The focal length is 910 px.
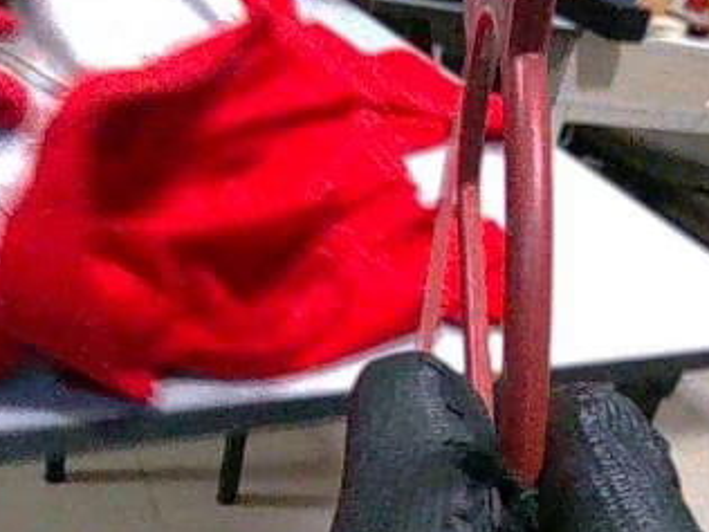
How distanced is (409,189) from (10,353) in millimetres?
202

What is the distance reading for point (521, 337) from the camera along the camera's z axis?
7.8 centimetres

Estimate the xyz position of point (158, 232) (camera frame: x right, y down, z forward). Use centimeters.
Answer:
(-6.2, -1.0, 29.5)

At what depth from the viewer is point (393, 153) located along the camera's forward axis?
1.474ft

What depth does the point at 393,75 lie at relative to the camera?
27.20 inches

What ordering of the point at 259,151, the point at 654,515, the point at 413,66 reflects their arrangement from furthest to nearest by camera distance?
the point at 413,66 > the point at 259,151 > the point at 654,515

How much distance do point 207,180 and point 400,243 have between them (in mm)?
101

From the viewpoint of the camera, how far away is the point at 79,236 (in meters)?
0.263

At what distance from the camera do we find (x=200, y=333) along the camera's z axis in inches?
12.52

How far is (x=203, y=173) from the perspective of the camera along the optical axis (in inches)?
13.71

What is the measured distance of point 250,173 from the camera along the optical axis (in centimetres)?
37.1

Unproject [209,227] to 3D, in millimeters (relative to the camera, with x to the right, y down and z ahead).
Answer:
(-48, -12, 312)

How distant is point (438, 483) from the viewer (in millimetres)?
67

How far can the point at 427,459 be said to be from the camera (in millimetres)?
70

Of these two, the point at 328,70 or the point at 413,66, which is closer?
the point at 328,70

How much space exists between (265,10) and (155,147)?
108 millimetres

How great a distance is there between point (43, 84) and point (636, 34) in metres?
0.880

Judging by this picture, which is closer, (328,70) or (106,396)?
(106,396)

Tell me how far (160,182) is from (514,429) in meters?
0.260

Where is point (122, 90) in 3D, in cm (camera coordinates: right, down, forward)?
(-7.0, -5.2, 28.8)

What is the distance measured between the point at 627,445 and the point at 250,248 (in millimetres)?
269

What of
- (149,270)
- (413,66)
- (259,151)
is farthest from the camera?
(413,66)

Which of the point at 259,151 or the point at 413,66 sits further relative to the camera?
the point at 413,66
